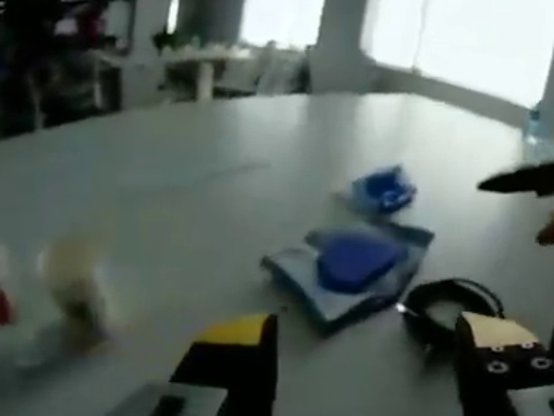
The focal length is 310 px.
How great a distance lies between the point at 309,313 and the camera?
1.004ft

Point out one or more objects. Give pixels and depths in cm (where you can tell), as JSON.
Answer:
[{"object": "pouch", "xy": [349, 268], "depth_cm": 34.9}, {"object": "blue packet", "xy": [378, 191], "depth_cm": 50.6}, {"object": "cable", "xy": [437, 309]}]

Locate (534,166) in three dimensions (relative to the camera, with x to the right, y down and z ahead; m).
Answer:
(0.266, -0.041, 0.244)

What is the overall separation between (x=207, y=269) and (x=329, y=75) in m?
1.436

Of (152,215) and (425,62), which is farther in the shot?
(425,62)

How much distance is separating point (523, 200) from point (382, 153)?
0.374m

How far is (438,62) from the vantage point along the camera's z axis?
6.770 feet

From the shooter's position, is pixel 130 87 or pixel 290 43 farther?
pixel 290 43

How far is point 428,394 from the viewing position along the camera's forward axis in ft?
0.700

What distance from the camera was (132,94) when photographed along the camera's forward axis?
2706 millimetres

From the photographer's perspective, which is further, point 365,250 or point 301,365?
point 365,250

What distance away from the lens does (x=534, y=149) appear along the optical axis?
1.007 metres

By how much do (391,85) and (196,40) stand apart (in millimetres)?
2279

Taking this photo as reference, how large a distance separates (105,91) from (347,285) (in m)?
3.232

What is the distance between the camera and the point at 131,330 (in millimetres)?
270

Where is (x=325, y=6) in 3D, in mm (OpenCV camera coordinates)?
(392, -2129, 2806)

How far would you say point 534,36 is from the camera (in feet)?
4.463

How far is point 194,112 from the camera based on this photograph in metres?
0.978
